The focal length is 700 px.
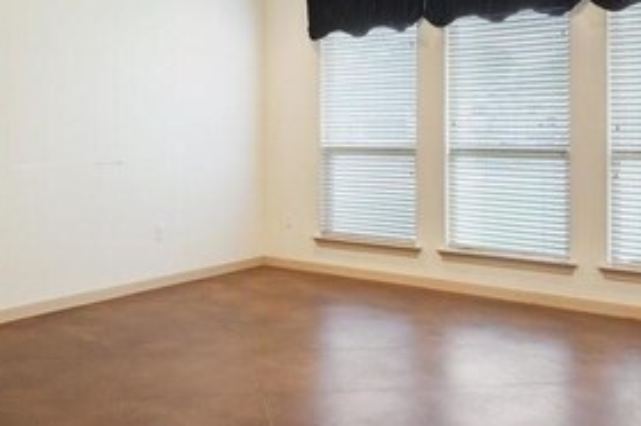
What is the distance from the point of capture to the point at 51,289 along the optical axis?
4.57 meters

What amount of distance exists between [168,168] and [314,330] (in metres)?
1.88

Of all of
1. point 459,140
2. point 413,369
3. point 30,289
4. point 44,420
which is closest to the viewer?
point 44,420

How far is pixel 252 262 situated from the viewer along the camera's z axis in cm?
627

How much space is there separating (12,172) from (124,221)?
984 mm

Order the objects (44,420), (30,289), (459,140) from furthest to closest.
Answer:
(459,140) → (30,289) → (44,420)

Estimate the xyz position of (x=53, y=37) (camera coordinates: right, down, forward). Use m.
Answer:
(-1.77, -1.16, 4.42)

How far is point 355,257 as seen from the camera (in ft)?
19.4

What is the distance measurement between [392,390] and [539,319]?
67.4 inches

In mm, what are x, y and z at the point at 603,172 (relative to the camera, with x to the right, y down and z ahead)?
(1826, -284, 4778)

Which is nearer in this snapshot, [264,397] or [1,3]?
[264,397]

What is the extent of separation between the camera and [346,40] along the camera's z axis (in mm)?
5789

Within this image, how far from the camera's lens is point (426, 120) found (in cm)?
543

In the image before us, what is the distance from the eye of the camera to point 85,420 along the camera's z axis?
2.93 m

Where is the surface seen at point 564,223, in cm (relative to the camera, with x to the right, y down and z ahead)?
(163, 5, 498)

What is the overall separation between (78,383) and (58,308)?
1.41 metres

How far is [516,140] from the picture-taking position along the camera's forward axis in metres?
5.10

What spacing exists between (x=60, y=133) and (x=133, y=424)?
7.71 feet

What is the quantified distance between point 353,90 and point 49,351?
3.19 metres

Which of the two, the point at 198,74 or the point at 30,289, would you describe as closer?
the point at 30,289

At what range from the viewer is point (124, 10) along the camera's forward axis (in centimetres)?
490

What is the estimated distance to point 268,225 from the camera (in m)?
6.36

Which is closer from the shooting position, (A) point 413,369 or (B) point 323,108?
(A) point 413,369
